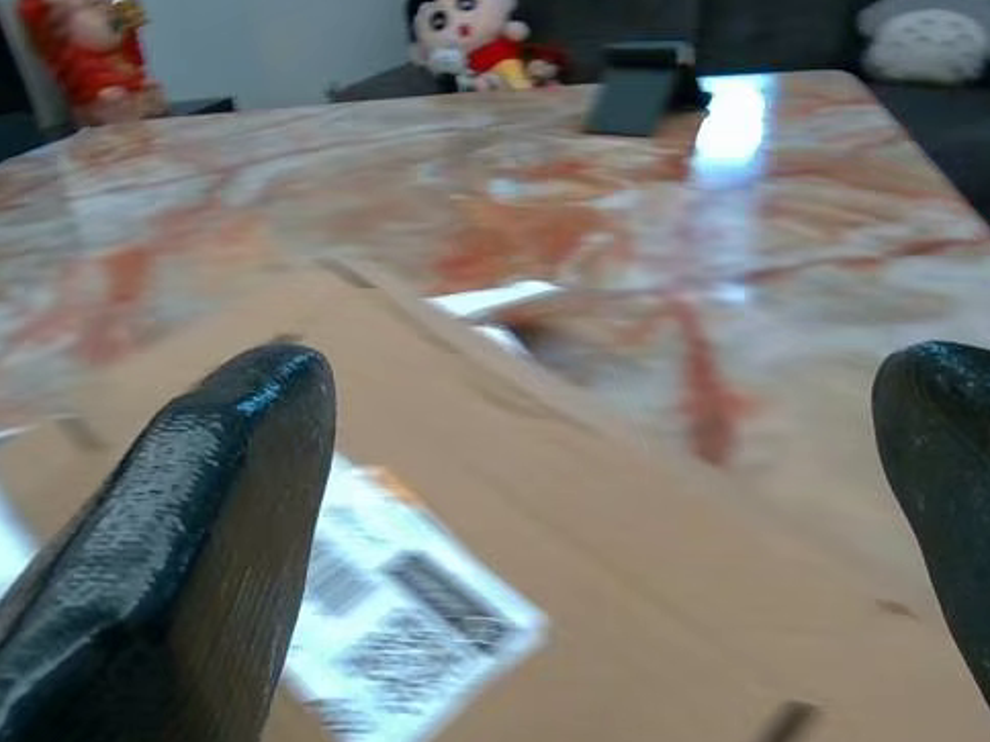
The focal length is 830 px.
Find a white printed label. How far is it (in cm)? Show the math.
Location: (408, 624)
Endpoints: (305, 703), (450, 536)
Span in the image = √((450 − 305)² + (703 − 536)²) = 221 px
True span ≈ 5.2 cm
Distance = focal length × true span / span in the image = 830 × 5.2 / 221 = 19.5 cm
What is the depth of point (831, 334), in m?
0.339
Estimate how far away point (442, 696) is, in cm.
17.7
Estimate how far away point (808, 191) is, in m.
0.496
